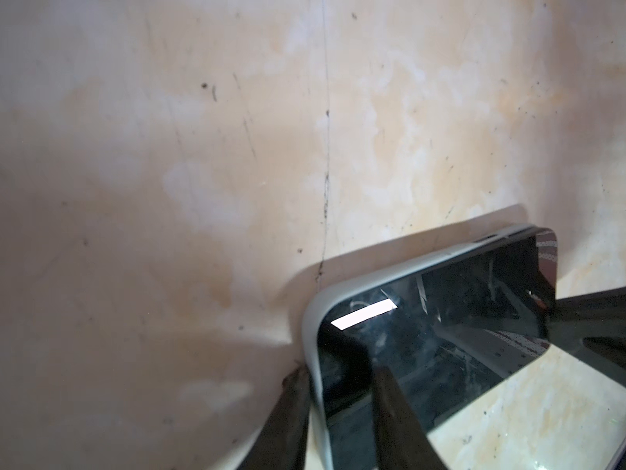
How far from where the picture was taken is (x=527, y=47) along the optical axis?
0.131 meters

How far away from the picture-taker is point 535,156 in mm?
143

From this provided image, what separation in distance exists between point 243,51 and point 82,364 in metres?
0.090

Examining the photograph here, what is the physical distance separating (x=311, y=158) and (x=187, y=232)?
0.144ft

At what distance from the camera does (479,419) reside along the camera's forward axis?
148 mm

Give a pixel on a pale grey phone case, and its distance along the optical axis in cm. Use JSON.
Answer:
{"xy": [310, 325], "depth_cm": 8.8}

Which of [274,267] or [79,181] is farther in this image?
[274,267]

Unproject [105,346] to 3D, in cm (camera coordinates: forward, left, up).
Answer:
(7.7, 5.4, -2.7)

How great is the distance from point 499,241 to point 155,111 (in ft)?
0.467

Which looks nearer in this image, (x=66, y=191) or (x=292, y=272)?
(x=66, y=191)

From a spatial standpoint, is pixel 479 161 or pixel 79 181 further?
pixel 479 161

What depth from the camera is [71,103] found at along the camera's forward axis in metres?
0.068

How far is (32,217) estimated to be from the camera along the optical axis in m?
0.068

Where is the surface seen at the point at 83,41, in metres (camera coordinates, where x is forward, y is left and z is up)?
(0.068, 0.053, 0.042)

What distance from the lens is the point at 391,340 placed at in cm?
9.9

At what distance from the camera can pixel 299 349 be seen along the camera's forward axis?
0.098 metres

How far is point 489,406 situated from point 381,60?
0.613 feet

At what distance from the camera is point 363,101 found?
0.097 metres
